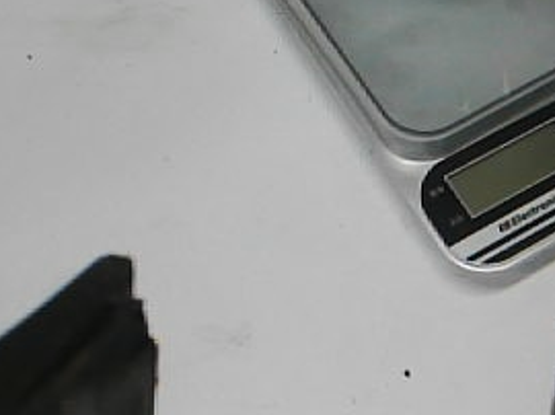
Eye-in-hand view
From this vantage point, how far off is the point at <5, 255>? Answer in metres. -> 0.421 metres.
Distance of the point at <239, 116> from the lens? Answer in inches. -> 17.2 inches.
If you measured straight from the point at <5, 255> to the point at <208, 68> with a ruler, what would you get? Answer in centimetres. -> 11.5 centimetres.
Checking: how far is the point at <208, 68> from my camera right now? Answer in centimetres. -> 45.1 centimetres.
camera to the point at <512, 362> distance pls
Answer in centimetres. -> 37.6 centimetres.
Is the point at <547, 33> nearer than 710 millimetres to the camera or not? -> Yes.
